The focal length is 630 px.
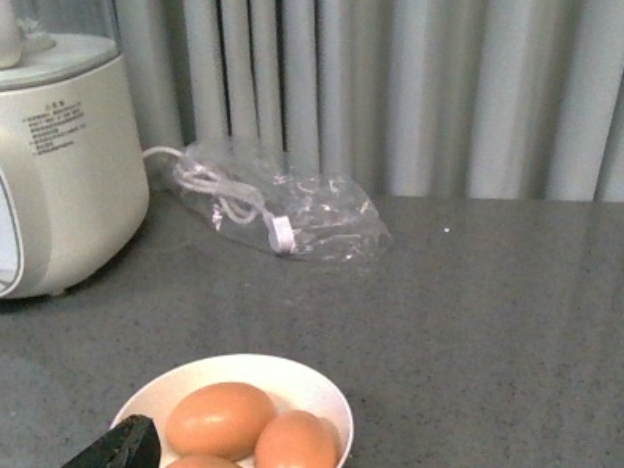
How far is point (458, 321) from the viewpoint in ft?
1.567

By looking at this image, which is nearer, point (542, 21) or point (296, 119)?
point (542, 21)

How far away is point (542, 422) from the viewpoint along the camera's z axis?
0.370 meters

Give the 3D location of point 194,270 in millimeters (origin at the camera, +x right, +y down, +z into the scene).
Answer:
(-103, 33, 566)

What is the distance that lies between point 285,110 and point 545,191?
31.2 centimetres

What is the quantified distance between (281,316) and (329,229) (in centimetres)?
11.9

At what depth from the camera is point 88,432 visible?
0.375 m

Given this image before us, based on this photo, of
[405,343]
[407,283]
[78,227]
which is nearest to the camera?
[405,343]

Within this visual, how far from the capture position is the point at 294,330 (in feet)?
1.549

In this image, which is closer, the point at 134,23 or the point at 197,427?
the point at 197,427

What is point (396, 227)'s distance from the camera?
2.117ft

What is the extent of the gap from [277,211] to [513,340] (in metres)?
0.249

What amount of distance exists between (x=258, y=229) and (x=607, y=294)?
0.319 meters

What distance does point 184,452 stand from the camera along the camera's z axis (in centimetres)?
32.7

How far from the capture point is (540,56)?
63.8 centimetres

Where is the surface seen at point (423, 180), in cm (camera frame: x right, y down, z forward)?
(12.6, -6.0, 72.0)

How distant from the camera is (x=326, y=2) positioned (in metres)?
0.620

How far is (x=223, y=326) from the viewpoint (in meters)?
0.481

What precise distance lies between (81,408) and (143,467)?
33.0 centimetres

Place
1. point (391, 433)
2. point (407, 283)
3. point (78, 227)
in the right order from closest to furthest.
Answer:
point (391, 433), point (78, 227), point (407, 283)

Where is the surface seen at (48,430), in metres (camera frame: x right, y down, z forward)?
(-0.158, 0.118, 0.378)

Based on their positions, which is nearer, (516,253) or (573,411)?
(573,411)

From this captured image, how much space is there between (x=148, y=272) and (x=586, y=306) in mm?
372
